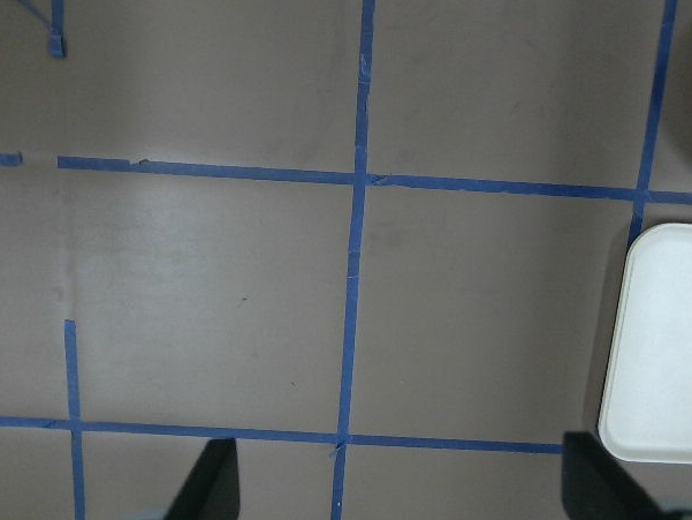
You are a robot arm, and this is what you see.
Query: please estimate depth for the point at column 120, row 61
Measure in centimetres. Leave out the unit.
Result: 42.6
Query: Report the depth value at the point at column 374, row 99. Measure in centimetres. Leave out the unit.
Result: 43.0
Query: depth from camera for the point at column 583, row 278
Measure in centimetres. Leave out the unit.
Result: 46.0
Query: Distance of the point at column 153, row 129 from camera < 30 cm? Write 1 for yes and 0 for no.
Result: 0
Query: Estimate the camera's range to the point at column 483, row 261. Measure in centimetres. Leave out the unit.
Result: 45.8
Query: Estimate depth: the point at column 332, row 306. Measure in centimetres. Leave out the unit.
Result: 46.9
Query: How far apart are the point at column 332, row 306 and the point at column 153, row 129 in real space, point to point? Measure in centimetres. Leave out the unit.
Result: 20.8
